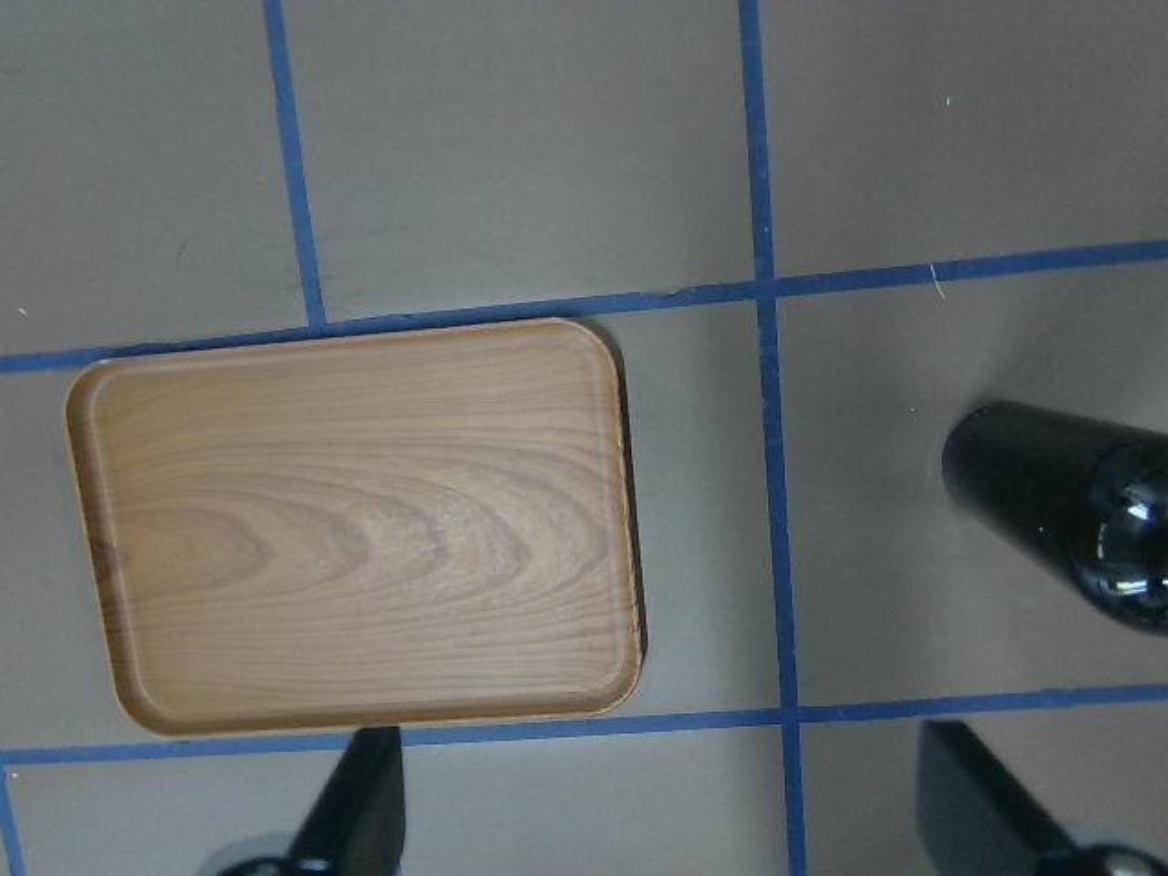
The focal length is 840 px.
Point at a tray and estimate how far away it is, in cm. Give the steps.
Position in the image: (351, 530)
Endpoints: (92, 558), (630, 511)
Apparent size = sqrt((630 - 92)^2 + (558 - 511)^2) = 540 px
Physical size ≈ 31.4 cm
Distance from the camera = focal length * physical size / apparent size = 840 * 31.4 / 540 = 48.8 cm
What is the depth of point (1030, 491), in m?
0.350
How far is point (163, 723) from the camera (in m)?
0.506
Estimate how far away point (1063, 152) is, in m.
0.425
